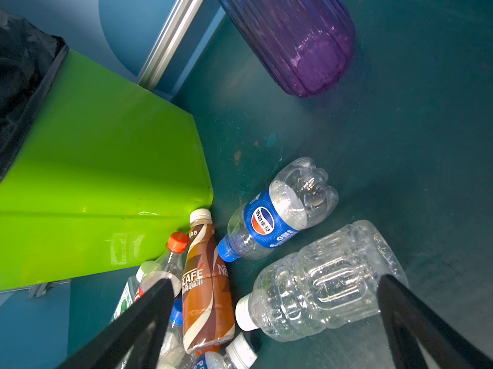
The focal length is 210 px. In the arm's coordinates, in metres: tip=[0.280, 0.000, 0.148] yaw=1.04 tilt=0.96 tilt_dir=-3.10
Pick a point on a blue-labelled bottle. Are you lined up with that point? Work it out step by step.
Blue-labelled bottle: pixel (297, 203)
Going straight down, the gripper lands at: (333, 266)
Error right in the picture ≈ -0.031 m
Error up in the picture ≈ 0.048 m
Picture right, in the arm's axes = (cos(yaw), sin(yaw)) = (cos(1.04), sin(1.04)) = (0.506, 0.862)
Picture up, in the arm's axes = (-sin(yaw), cos(yaw)) = (-0.862, 0.506)
Move = error right · picture right + error up · picture up = -0.031 · (0.506, 0.862) + 0.048 · (-0.862, 0.506) = (-0.057, -0.002) m
New position = tip + move = (0.280, 0.000) + (-0.057, -0.002) = (0.223, -0.002) m
Distance to move = √((-0.057)² + (-0.002)²) = 0.057 m
Lined up (within 0.02 m)? 0.057 ≥ 0.02, so no
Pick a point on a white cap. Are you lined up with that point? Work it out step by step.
White cap: pixel (246, 323)
Going straight down, the gripper lands at: (333, 266)
Error right in the picture ≈ -0.101 m
Error up in the picture ≈ -0.058 m
Picture right, in the arm's axes = (cos(yaw), sin(yaw)) = (cos(1.04), sin(1.04)) = (0.506, 0.862)
Picture up, in the arm's axes = (-sin(yaw), cos(yaw)) = (-0.862, 0.506)
Move = error right · picture right + error up · picture up = -0.101 · (0.506, 0.862) + (-0.058) · (-0.862, 0.506) = (-0.001, -0.116) m
New position = tip + move = (0.280, 0.000) + (-0.001, -0.116) = (0.279, -0.116) m
Distance to move = √((-0.001)² + (-0.116)²) = 0.116 m
Lined up (within 0.02 m)? 0.116 ≥ 0.02, so no
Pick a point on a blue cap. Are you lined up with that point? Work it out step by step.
Blue cap: pixel (229, 255)
Going straight down, the gripper lands at: (333, 266)
Error right in the picture ≈ -0.137 m
Error up in the picture ≈ 0.000 m
Picture right, in the arm's axes = (cos(yaw), sin(yaw)) = (cos(1.04), sin(1.04)) = (0.506, 0.862)
Picture up, in the arm's axes = (-sin(yaw), cos(yaw)) = (-0.862, 0.506)
Move = error right · picture right + error up · picture up = -0.137 · (0.506, 0.862) + 0.000 · (-0.862, 0.506) = (-0.069, -0.118) m
New position = tip + move = (0.280, 0.000) + (-0.069, -0.118) = (0.211, -0.118) m
Distance to move = √((-0.069)² + (-0.118)²) = 0.137 m
Lined up (within 0.02 m)? 0.137 ≥ 0.02, so no
